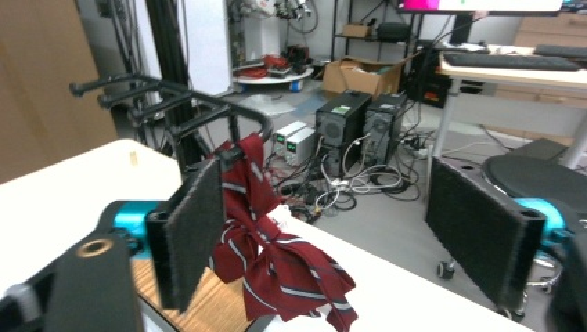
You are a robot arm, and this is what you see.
- please estimate depth for pixel [319, 194]
A rough figure will do.
- roughly 1.5 meters
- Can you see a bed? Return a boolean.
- false
- At what distance from the camera does the black metal rack @ [172, 100] appear? A rough figure will do. Not visible? Then just say 'absent'.
- roughly 0.2 meters
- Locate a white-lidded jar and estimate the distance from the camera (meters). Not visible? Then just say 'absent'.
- absent
